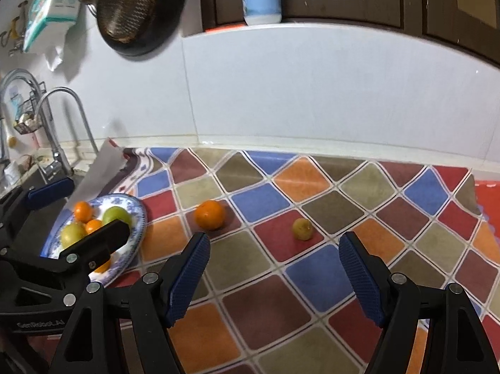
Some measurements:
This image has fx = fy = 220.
**What does the small brownish-yellow fruit near (x=302, y=228) measure across?**
26 millimetres

**Of the blue-patterned plate near (x=132, y=205) and the small brownish-yellow fruit near (x=302, y=228), which sits deeper in the scene?**
The blue-patterned plate

**The small orange near (x=209, y=212) is how far from the small brownish-yellow fruit near (x=302, y=228)?**
117 millimetres

